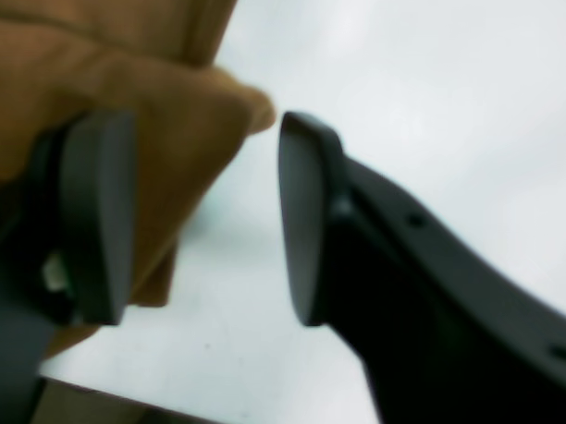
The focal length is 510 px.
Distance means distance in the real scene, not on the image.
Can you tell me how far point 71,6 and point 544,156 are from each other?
0.577ft

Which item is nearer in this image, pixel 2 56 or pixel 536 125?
pixel 2 56

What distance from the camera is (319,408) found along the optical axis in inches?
8.56

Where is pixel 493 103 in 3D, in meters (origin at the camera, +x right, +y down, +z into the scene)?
(0.074, -0.039, 0.193)

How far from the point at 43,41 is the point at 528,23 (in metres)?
0.16

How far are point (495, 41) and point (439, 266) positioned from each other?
14.0cm

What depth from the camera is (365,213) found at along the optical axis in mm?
88

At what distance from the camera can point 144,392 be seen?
20.0cm

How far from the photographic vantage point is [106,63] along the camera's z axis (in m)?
0.15

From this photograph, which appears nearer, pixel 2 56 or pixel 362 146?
pixel 2 56

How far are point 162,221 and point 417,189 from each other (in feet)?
0.32

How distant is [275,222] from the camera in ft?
0.62

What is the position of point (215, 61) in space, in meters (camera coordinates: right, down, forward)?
(-0.023, -0.050, 0.164)

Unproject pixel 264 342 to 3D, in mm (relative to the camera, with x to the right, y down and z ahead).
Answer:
(-9, 50, 204)

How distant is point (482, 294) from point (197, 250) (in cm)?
12.9

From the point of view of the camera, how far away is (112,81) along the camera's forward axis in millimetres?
148

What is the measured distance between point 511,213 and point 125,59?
15.4 centimetres

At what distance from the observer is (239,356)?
0.20m

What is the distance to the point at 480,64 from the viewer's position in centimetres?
18.7

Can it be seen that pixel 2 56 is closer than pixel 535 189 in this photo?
Yes

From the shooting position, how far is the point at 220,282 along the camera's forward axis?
0.630ft
